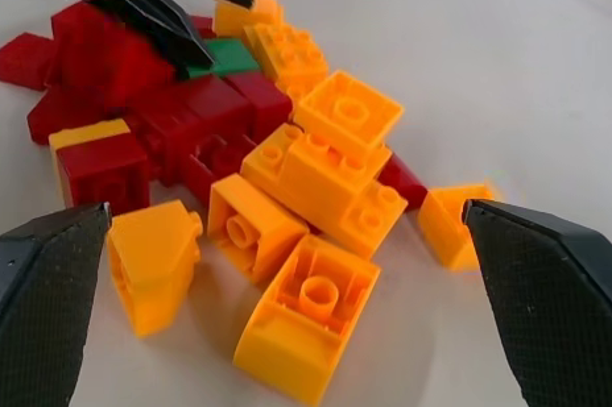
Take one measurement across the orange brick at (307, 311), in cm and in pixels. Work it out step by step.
Physical size: about 5.3 cm
Edges: (272, 387), (338, 249)
Apparent size = sqrt((338 - 272)^2 + (387 - 249)^2) = 153 px
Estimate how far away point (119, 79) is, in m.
0.222
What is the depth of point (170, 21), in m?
0.228
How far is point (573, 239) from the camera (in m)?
0.074
